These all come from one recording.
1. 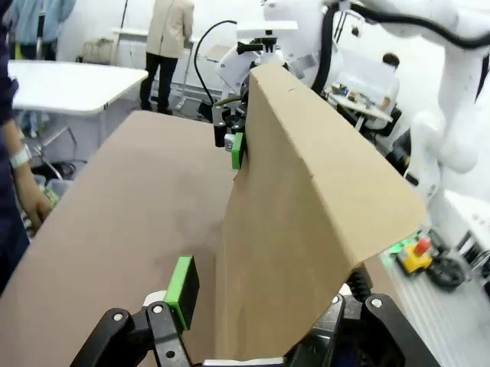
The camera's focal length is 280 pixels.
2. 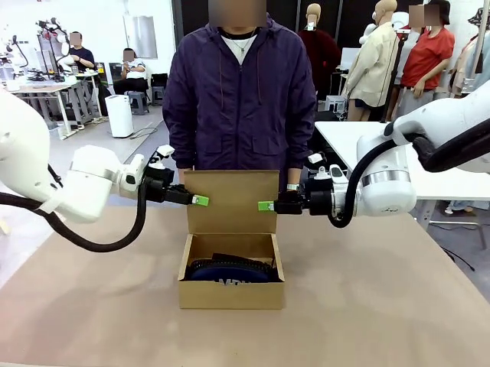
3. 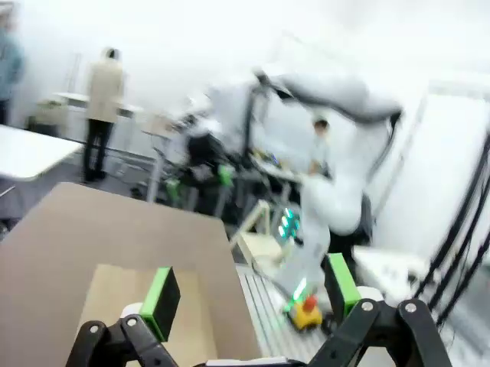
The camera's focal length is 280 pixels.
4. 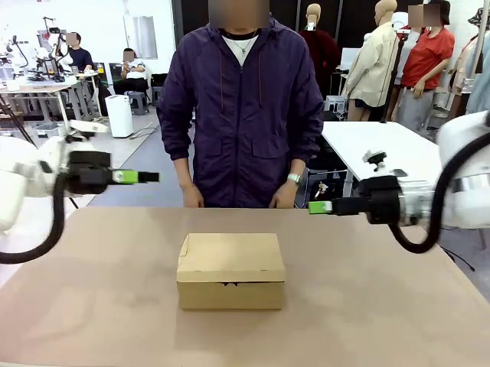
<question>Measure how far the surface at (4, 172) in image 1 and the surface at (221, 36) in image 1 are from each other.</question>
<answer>about 143.6 in</answer>
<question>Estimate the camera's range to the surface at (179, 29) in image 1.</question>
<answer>about 79.8 in</answer>
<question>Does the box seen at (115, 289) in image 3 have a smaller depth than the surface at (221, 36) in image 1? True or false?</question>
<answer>true</answer>
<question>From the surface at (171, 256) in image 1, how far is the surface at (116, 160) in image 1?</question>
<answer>about 10.3 in</answer>
